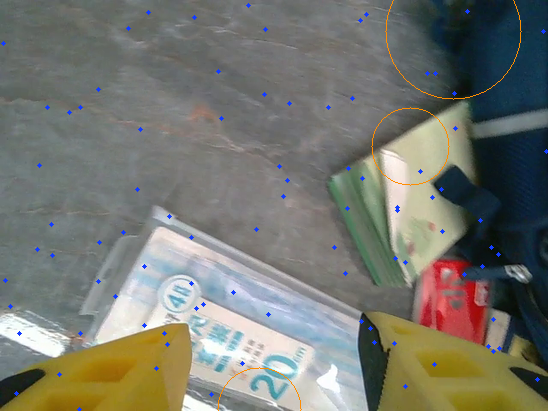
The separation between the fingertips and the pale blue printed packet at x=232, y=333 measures 13 centimetres.
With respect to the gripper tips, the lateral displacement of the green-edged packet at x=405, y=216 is 9 centimetres right.
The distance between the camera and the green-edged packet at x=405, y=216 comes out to 23 centimetres.
